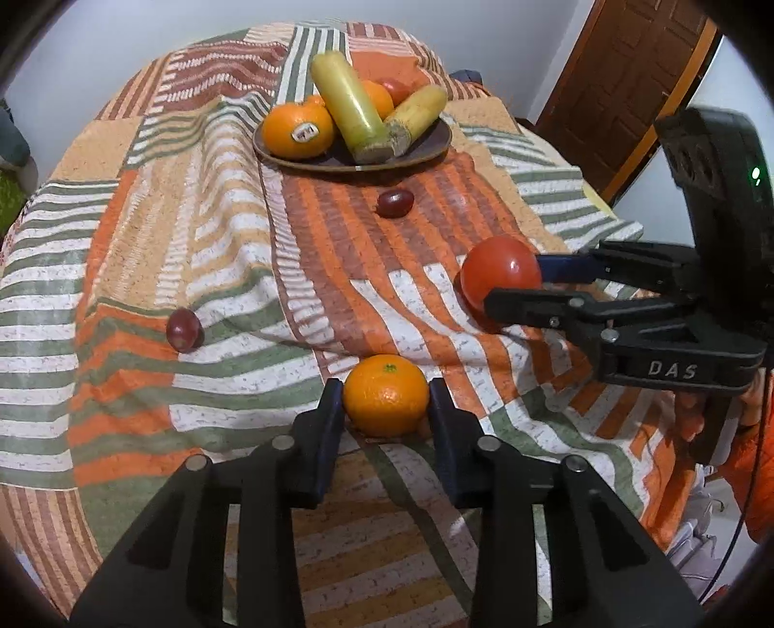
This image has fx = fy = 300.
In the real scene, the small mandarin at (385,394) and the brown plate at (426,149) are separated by 21.5 cm, point to point.
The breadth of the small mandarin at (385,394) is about 3.1 cm.
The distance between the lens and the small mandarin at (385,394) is 9.9 cm.
